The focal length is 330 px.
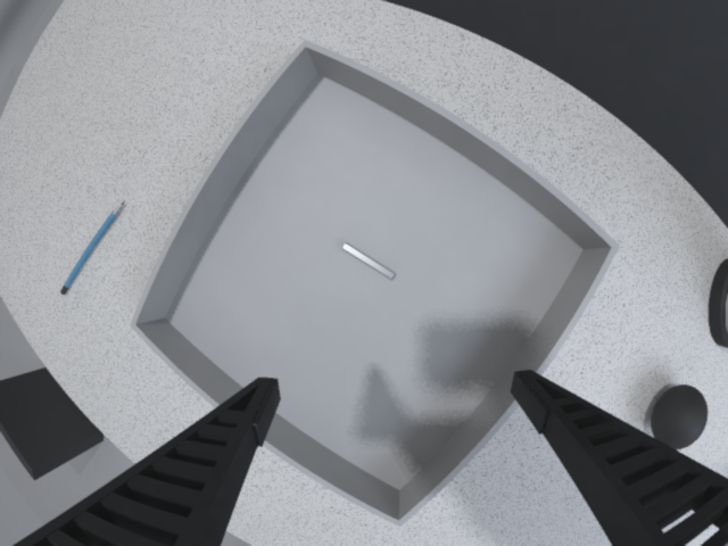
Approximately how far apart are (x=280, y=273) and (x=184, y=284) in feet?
0.272

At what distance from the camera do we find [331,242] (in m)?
0.213

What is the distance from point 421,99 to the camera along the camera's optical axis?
16.9cm

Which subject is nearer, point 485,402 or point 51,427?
point 485,402

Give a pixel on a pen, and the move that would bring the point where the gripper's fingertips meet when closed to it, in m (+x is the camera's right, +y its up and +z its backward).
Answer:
(90, 248), offset (-0.275, 0.059, -0.143)

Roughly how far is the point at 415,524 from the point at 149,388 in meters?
0.263

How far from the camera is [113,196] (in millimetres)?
237

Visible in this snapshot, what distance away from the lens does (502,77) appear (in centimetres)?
19.9

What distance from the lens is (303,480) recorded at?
22.4cm

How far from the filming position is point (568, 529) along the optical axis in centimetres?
20.1

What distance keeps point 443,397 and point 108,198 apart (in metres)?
0.338

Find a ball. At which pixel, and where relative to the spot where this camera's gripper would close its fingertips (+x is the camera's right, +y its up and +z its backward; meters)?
[679, 416], offset (0.232, -0.076, -0.054)

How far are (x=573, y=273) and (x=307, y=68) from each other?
9.17 inches

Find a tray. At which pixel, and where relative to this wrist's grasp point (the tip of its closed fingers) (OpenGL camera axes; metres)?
(348,327), offset (-0.021, -0.001, -0.121)

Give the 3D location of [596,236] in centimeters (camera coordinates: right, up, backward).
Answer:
(14.2, 2.3, -16.3)

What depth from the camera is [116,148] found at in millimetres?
237

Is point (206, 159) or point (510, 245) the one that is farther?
point (206, 159)

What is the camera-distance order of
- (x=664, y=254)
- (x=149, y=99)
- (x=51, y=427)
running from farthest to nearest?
(x=51, y=427) > (x=149, y=99) > (x=664, y=254)

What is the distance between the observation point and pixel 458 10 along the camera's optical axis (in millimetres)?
454

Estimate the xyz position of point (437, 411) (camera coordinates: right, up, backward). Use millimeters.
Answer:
(51, -96, -209)
